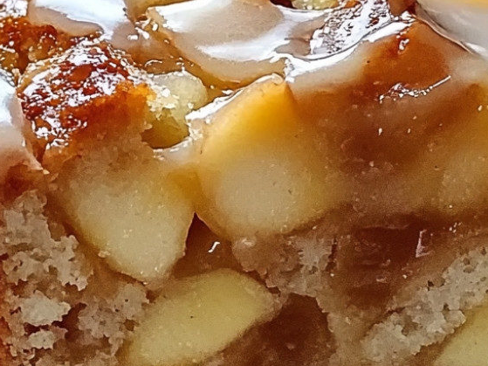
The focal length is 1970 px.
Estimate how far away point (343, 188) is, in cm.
31.3
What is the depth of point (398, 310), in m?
0.326
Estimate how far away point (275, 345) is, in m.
0.324
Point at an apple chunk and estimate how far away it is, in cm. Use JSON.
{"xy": [262, 165], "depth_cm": 30.8}
